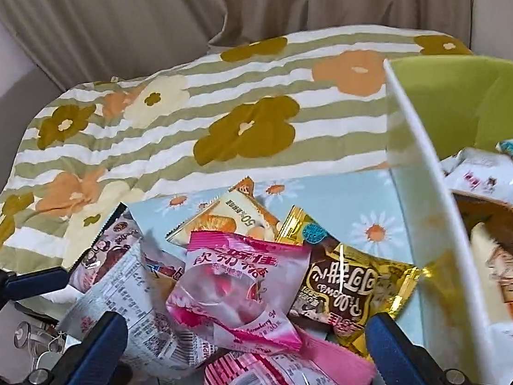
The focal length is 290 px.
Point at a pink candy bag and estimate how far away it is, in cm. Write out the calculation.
Location: (237, 287)
Endpoints: (178, 281), (291, 302)
Apparent size = sqrt((291 - 178)^2 + (302 - 281)^2) = 115 px
Actual size ≈ 7.0 cm
Distance = focal length * actual size / apparent size = 290 * 7.0 / 115 = 17.7 cm
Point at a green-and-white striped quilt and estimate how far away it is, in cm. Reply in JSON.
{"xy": [296, 105], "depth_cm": 68.4}
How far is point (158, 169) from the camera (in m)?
0.70
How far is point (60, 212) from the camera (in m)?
0.71
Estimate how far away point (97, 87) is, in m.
1.14
